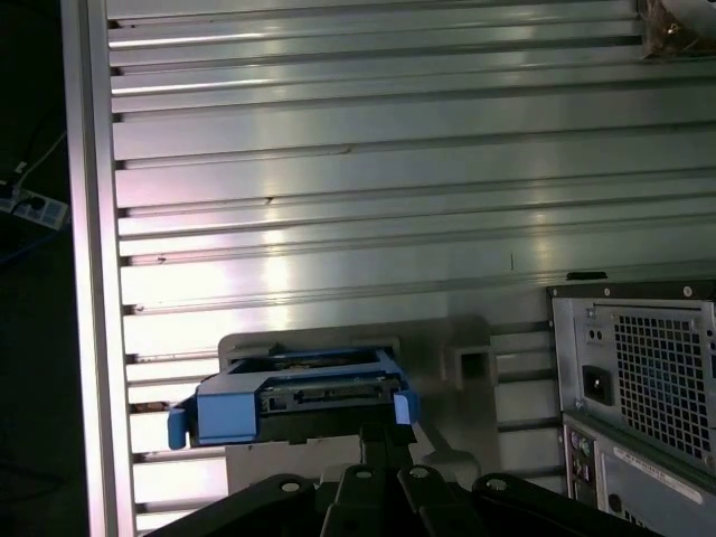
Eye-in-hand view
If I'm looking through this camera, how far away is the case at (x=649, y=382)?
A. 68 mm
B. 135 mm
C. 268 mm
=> C.
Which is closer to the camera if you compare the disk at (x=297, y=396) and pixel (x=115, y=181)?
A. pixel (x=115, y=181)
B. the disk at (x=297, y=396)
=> B.
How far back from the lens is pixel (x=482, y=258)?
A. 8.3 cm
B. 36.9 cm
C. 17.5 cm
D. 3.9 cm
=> B.
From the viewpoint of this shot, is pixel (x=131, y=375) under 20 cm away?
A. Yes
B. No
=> B.
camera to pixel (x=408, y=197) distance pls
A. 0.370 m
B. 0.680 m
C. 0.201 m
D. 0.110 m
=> A.
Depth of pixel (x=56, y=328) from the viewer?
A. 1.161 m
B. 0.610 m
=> A.
